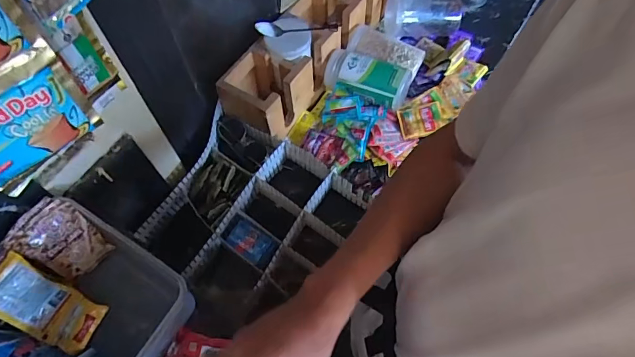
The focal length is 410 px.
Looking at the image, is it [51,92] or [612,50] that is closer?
[612,50]

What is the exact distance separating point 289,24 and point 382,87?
23.0 centimetres

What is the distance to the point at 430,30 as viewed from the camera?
995mm

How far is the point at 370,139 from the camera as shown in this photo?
0.847 meters

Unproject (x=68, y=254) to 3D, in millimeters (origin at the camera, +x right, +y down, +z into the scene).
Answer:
(-351, 106, 568)

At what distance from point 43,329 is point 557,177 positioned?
0.614 meters

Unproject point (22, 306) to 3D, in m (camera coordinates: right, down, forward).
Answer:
(-0.382, 0.165, 0.522)

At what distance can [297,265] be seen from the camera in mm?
788

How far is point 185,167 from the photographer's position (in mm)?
831

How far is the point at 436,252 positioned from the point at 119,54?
48.4 cm

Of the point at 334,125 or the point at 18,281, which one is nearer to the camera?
the point at 18,281

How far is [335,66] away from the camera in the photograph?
34.84 inches

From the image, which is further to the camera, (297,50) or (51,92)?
(297,50)

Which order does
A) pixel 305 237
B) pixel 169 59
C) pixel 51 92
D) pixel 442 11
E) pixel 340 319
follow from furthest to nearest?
pixel 442 11 → pixel 305 237 → pixel 169 59 → pixel 340 319 → pixel 51 92

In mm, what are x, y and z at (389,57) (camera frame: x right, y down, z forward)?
(159, -273, 920)

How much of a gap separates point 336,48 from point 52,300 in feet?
2.237

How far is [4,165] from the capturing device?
10.73 inches

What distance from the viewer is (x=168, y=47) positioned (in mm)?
652

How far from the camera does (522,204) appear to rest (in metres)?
0.261

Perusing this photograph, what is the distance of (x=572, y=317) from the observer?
23.1 cm

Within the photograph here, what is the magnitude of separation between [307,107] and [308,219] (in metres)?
0.286

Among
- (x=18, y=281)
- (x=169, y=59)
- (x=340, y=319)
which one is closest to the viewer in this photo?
(x=340, y=319)

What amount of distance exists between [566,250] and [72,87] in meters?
0.327
